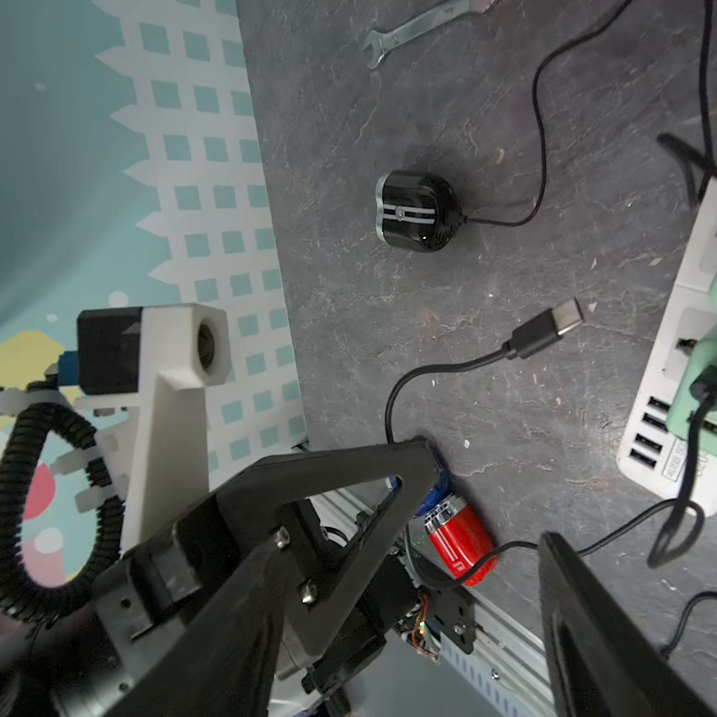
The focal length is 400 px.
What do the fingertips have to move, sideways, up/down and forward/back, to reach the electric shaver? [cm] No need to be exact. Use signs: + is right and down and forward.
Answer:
0, -4, 25
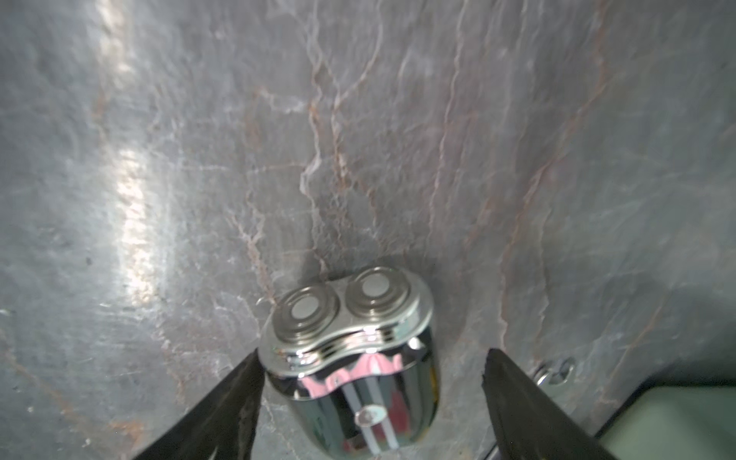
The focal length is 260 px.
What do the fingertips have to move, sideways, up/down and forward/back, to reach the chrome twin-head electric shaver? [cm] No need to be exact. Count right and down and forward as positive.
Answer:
-1, -2, -1
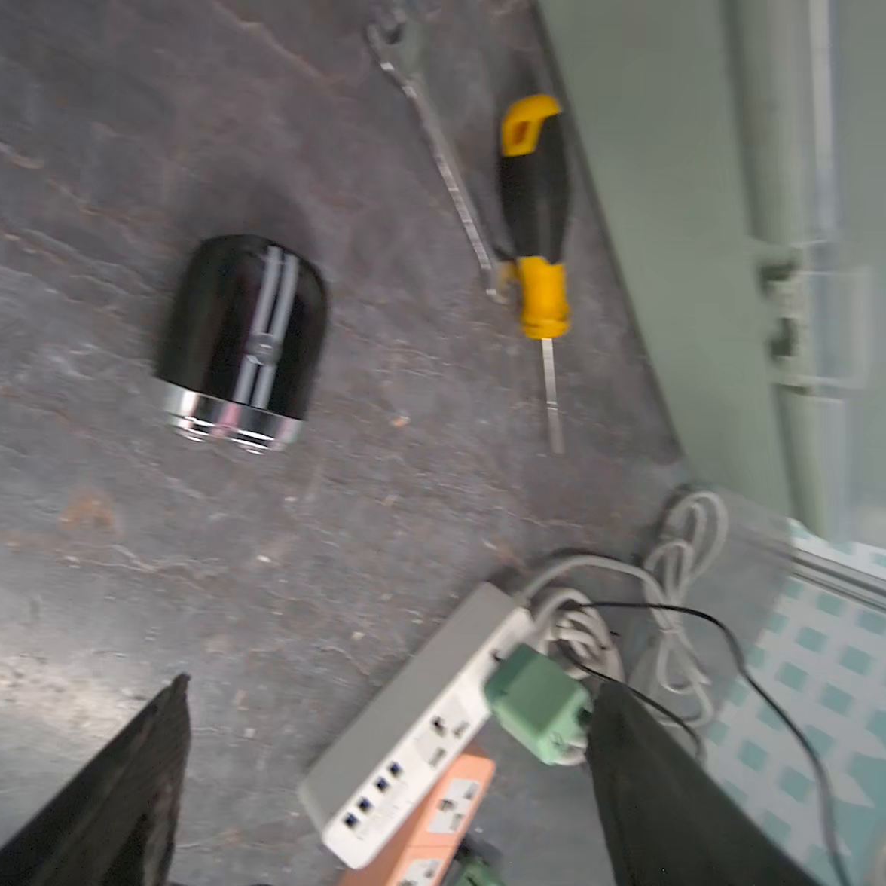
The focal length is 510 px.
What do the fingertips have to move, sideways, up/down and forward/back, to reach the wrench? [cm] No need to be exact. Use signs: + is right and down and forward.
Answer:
2, -10, 20
